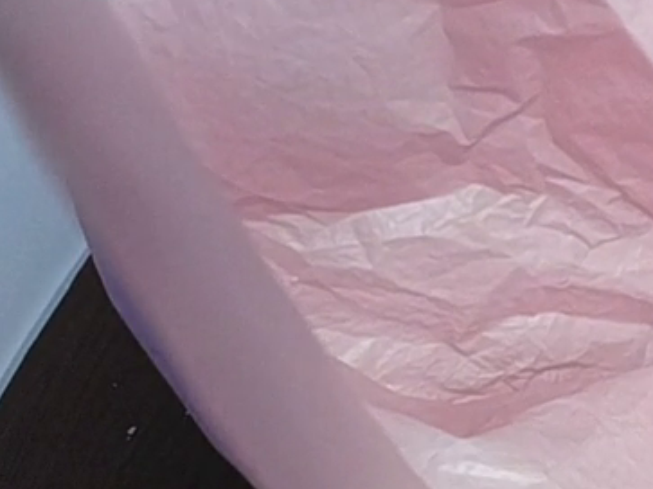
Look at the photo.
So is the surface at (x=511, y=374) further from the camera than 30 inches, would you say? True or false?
false
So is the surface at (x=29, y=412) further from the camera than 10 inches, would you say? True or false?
true
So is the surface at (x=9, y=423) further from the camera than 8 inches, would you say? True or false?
true
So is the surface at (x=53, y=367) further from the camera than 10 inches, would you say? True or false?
true
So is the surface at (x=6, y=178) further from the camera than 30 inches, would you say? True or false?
false
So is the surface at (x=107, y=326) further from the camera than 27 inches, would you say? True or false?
false
